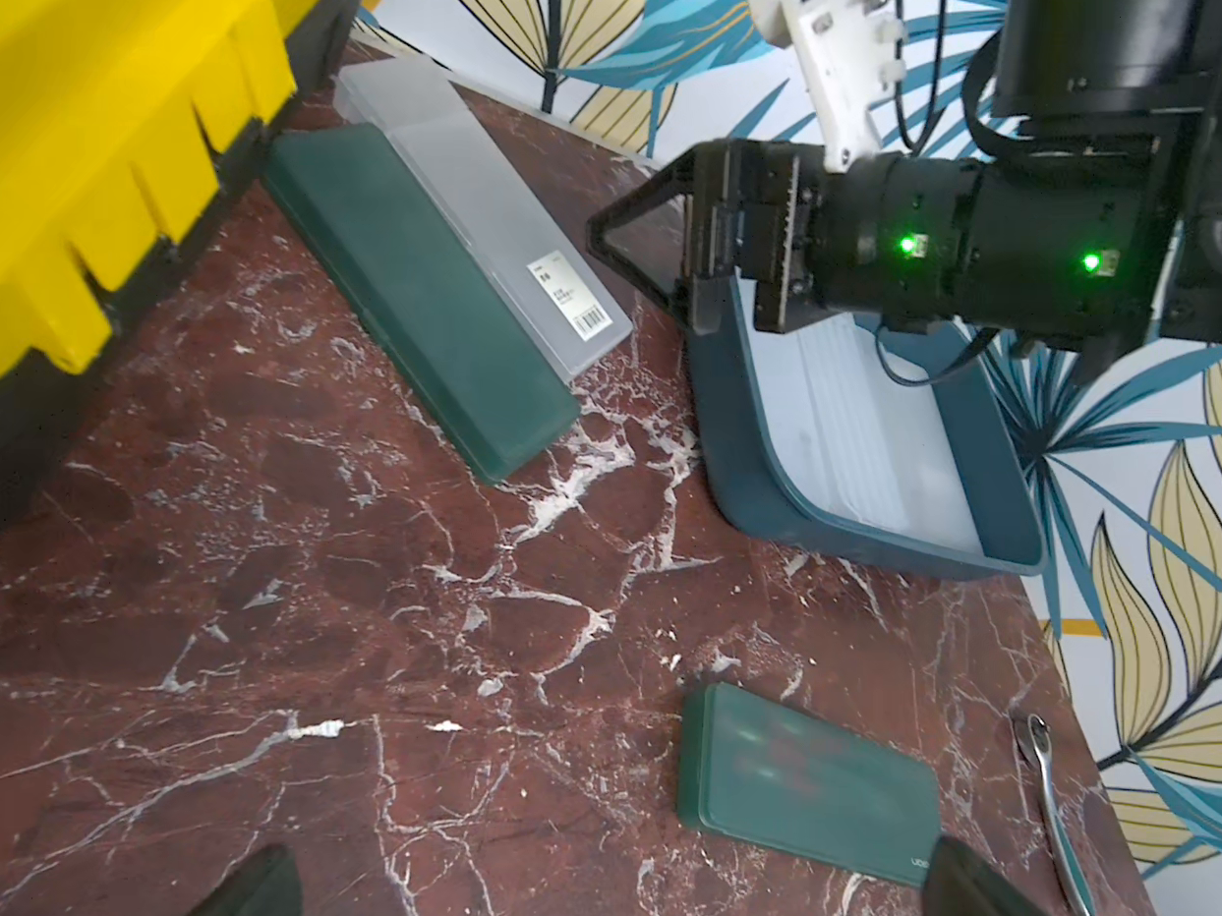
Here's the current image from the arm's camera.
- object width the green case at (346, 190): 6.8 centimeters
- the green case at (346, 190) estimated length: 19.7 centimeters
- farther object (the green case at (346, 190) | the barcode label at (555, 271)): the barcode label
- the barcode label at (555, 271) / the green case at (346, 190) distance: 12.5 centimeters
